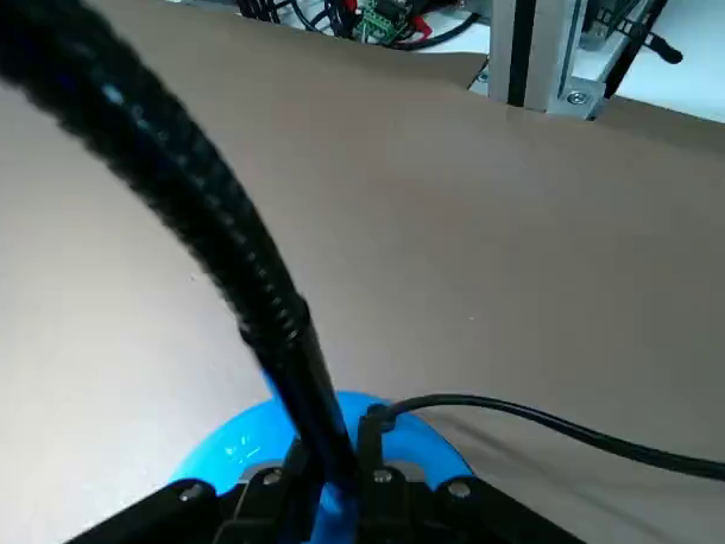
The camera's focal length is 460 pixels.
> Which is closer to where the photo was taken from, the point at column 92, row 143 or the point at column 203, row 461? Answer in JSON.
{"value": "point at column 92, row 143"}
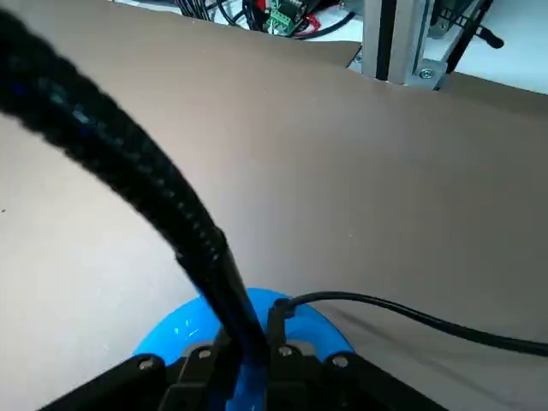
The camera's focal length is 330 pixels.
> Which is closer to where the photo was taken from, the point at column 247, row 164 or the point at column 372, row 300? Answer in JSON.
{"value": "point at column 372, row 300"}
